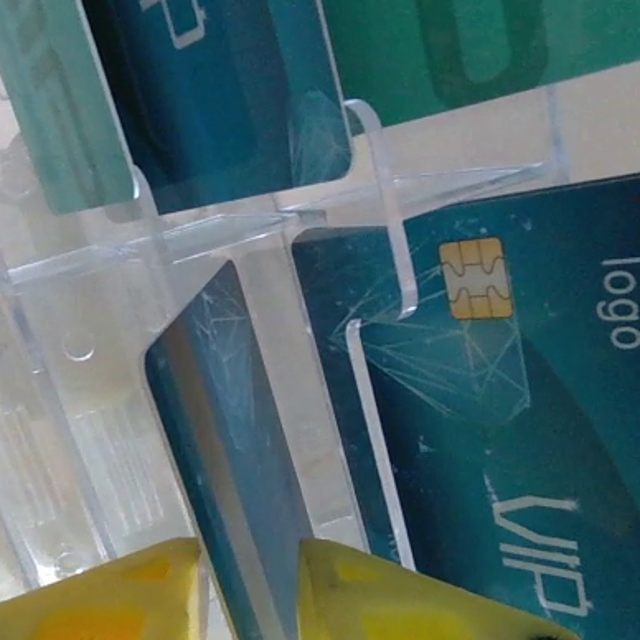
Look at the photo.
Should a stitched panorama frame go on the right or left edge to reveal more space on the side of the gripper opposite the blue VIP card near [579, 437]? left
To get the blue VIP card near [579, 437] farther from the gripper, should someone slide it left or right in the camera image? right
If this photo were flipped vertically, which side would the teal-green card near [513, 9] be on, left or right? right
Counting pixel rows from the top of the image, which of the teal-green card near [513, 9] or the blue VIP card near [579, 437] has the higher row index? the blue VIP card
